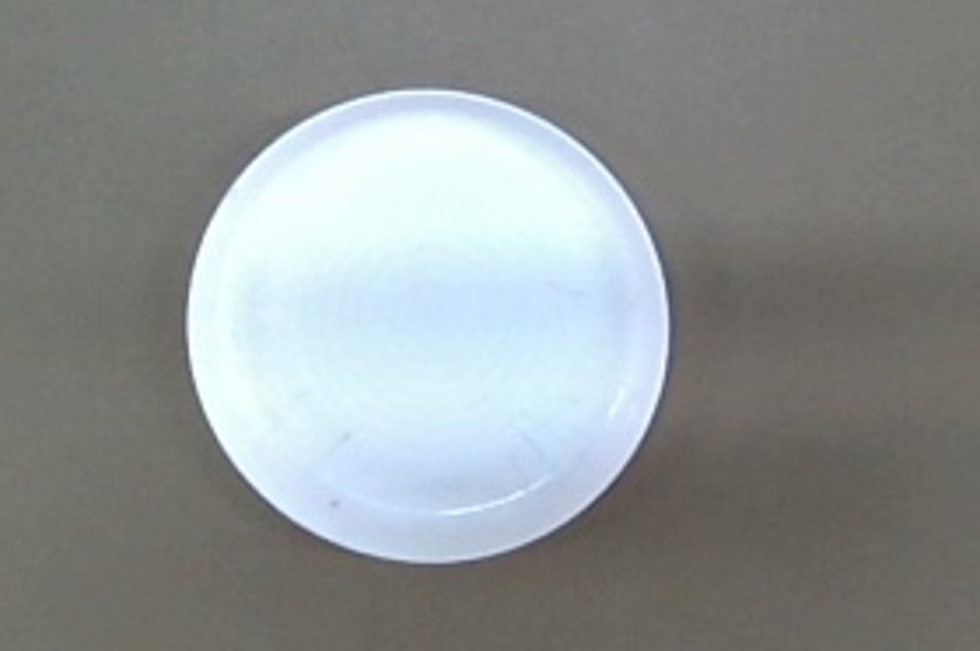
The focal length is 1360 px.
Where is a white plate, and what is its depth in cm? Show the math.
Position in the image: (425, 285)
Endpoints: (259, 157), (598, 496)
Span in the image = √((598 − 259)² + (496 − 157)²) = 479 px
Physical span ≈ 18.7 cm
Distance = focal length × physical span / span in the image = 1360 × 18.7 / 479 = 53.1 cm
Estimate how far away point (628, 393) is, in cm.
53.4
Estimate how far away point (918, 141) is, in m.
0.531
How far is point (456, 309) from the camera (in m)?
0.535
